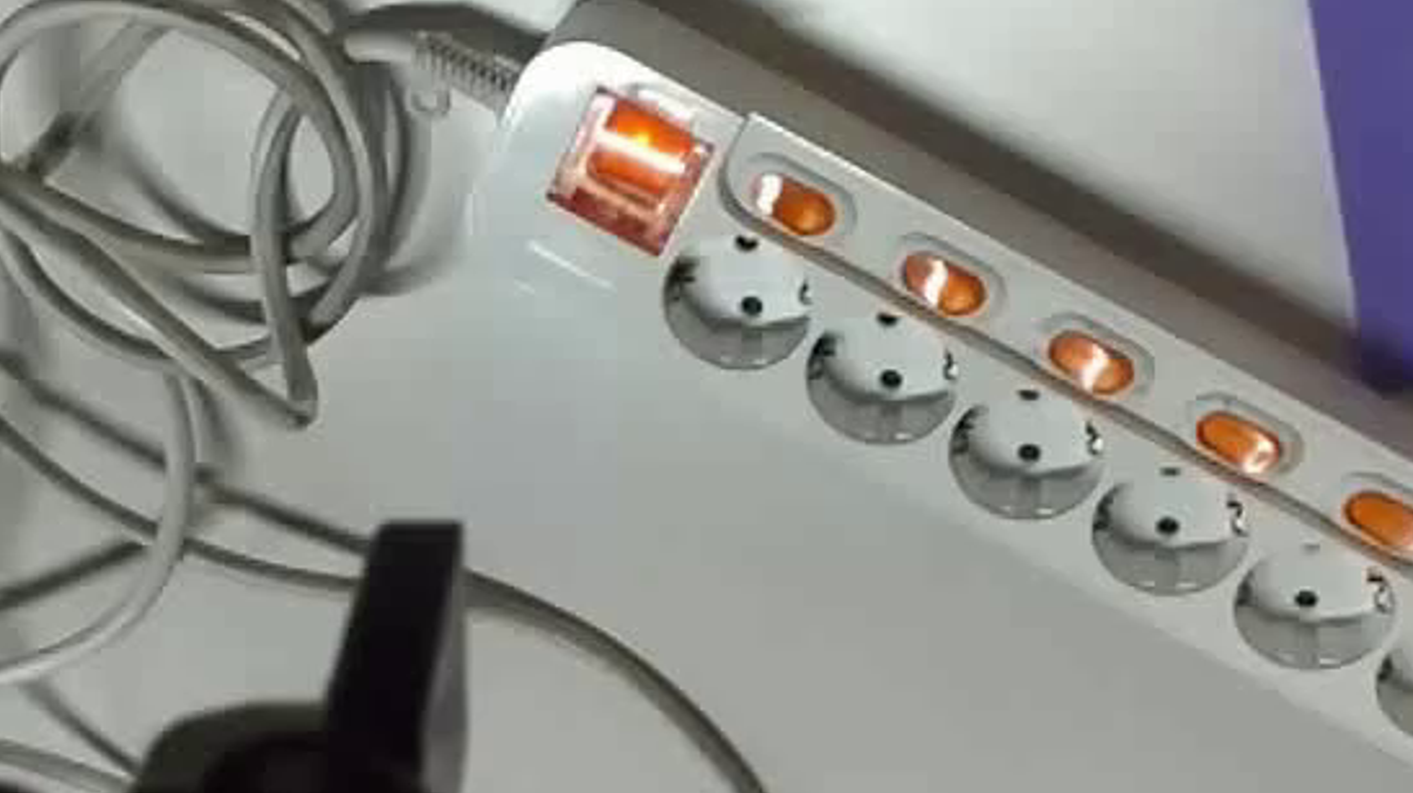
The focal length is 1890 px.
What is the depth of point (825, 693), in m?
0.59
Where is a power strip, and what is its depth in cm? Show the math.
Position in the image: (864, 293)
Edge pixels: (968, 525), (1109, 244)
Span in the image = √((1109 - 968)² + (525 - 244)²) = 314 px
Actual span ≈ 8.2 cm
Depth = focal length × actual span / span in the image = 1890 × 8.2 / 314 = 49.4 cm
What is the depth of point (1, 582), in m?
0.66
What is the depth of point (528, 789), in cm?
64.3
